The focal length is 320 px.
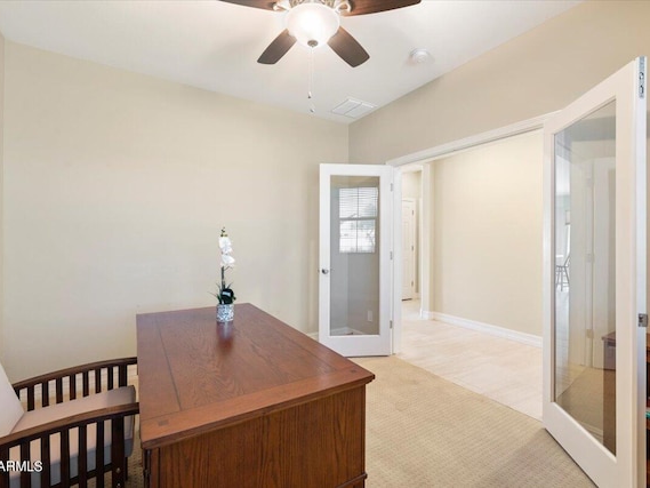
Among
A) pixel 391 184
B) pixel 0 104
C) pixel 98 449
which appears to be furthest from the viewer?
pixel 391 184

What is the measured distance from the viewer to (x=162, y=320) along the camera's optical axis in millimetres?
1974

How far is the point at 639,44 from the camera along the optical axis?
70.3 inches

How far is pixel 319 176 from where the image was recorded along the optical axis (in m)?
3.84

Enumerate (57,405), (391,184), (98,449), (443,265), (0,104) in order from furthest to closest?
1. (443,265)
2. (391,184)
3. (0,104)
4. (57,405)
5. (98,449)

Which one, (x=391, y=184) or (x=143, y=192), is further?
(x=391, y=184)

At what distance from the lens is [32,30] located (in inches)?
91.8

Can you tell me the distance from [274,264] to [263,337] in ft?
6.65

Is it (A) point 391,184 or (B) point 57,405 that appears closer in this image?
(B) point 57,405

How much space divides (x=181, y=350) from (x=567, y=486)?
6.92ft

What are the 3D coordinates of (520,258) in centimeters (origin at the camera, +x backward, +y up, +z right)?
(-406, -19, 252)

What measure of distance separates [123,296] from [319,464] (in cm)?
255

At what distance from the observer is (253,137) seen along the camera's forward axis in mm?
3552

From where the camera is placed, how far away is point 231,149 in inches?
135

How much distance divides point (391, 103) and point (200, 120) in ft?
6.78

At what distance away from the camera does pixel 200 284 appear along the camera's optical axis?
10.6 feet

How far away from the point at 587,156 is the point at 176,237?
3305 millimetres

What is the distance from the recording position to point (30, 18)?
221 centimetres

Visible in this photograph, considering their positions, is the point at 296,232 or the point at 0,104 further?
the point at 296,232

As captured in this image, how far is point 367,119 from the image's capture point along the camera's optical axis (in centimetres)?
392

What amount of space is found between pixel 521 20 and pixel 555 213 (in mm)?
1359

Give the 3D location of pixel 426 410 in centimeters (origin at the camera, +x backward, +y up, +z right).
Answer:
(-239, -126, 77)

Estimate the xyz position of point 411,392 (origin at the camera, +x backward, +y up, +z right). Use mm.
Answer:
(-2667, -1254, 735)
